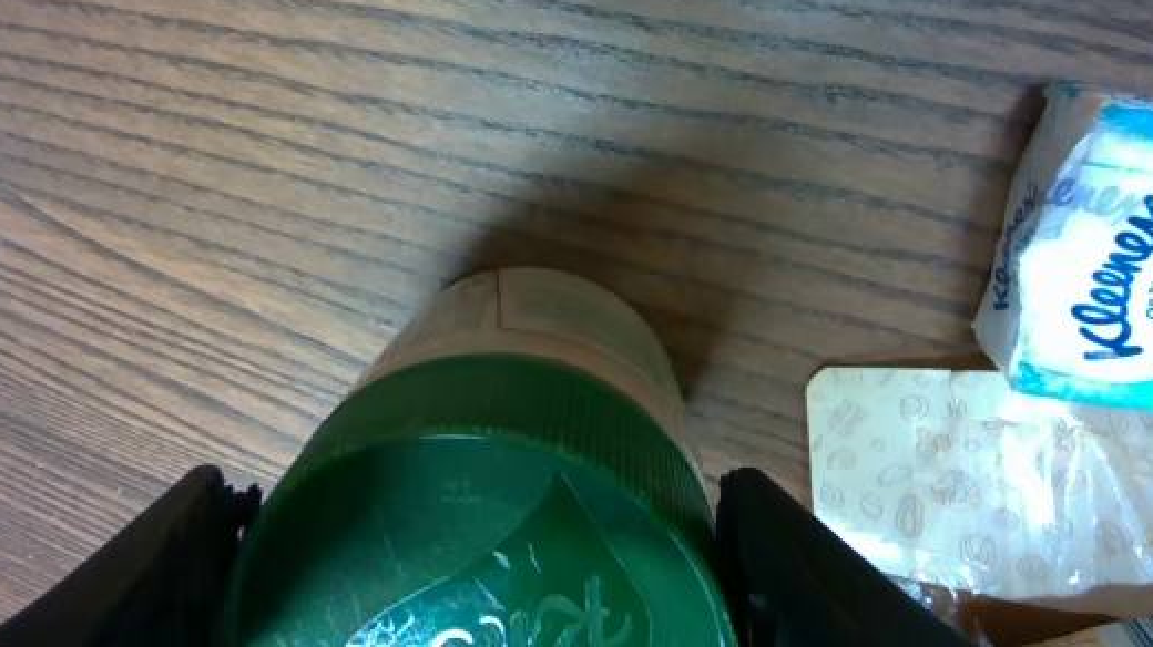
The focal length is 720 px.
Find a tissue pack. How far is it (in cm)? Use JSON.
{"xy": [1096, 317], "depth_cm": 11.8}
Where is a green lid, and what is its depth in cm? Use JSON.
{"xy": [486, 515], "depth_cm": 7.6}
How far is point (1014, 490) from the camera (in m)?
0.138
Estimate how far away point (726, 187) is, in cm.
15.0
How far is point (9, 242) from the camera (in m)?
0.196
